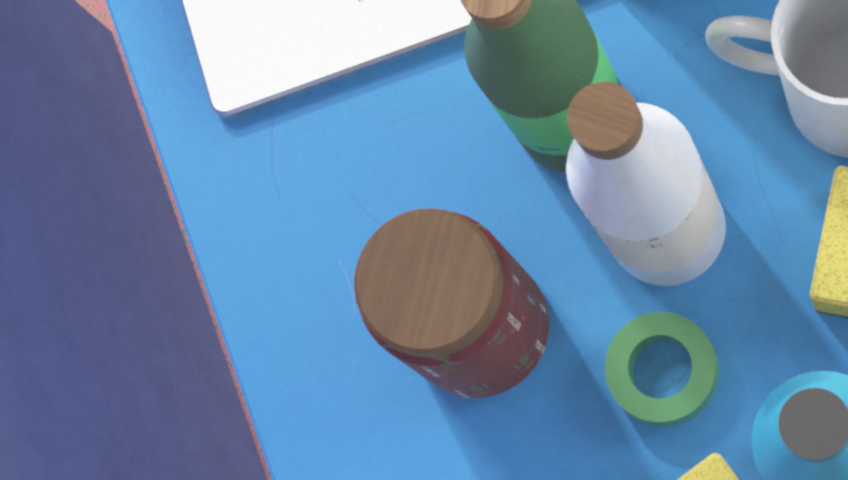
How far off is the mug near (806, 55) from whoever took this picture, in centimeters? A rough figure will do. Write numbers in words. Answer: One hundred twenty-seven centimetres.
From this vantage point, how far off is the spot at pixel (636, 87), in centimeters? A rough figure will do. Write numbers in words. Answer: One hundred twenty-nine centimetres.
Guess how far the bottle near (642, 186) is from the lens. Use centimeters. A rough figure will do. Write numbers in words. Answer: One hundred ten centimetres.
What's the depth of the jar near (451, 302) in this frame, in centimeters? A rough figure will do. Write numbers in words. Answer: One hundred fifteen centimetres.
How far off is the bottle near (642, 186) from the jar near (451, 302), in centimeters? A rough figure will do. Write numbers in words. Answer: Eleven centimetres.
How much farther off is the spot at pixel (130, 97) than the spot at pixel (416, 69), in centimeters? A rough figure will do. Write numbers in words. Answer: Seventy-three centimetres.
